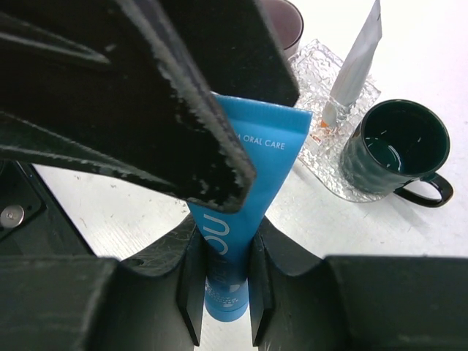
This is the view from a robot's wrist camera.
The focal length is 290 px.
Q: Do I correct left or right to get aligned with the blue tube? Tell me briefly.
A: Right, as far as I can tell.
Q: What's the remaining forward stroke to the mauve cup at <285, 16>? Tell me briefly.
A: About 306 millimeters along the axis.
Q: fingertips to the mug at <397, 148> under 700 millimeters? Yes or no?
A: yes
Q: Work out how far left or right the mauve cup at <285, 16> is from the claw. Answer in a sentence.
A: That's 70 millimeters to the right.
